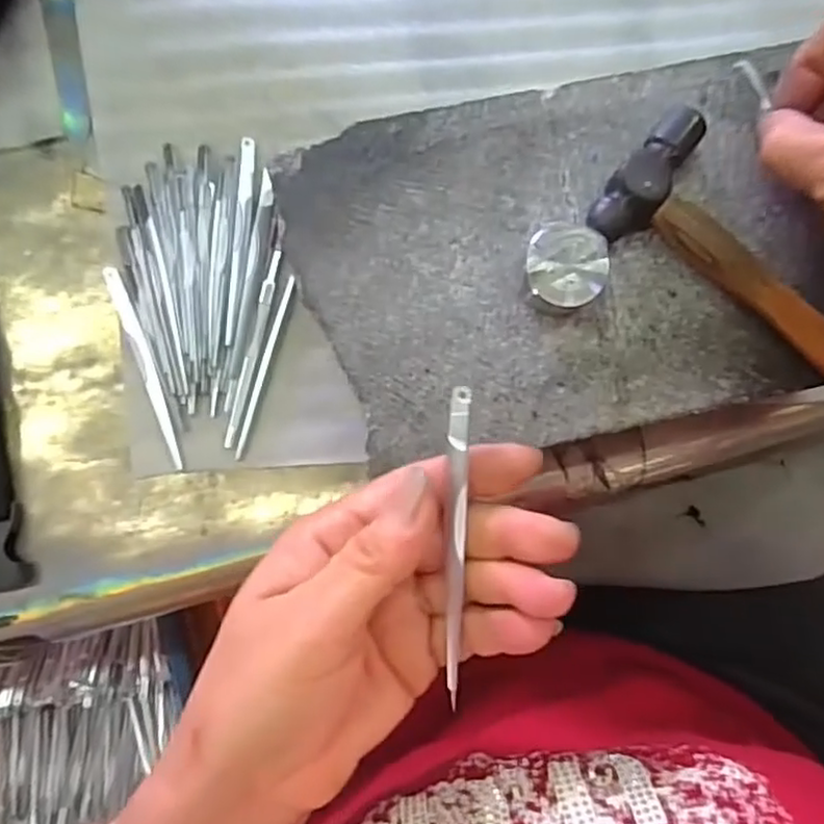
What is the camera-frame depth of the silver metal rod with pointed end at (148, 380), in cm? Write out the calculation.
Edges: (107, 266), (183, 467)
Real size across the view ≈ 10.5 cm
Apparent size = √((183 - 107)² + (467 - 266)²) = 215 px
Focal length ≈ 700 px
Depth = focal length × real size / apparent size = 700 × 10.5 / 215 = 34.2 cm
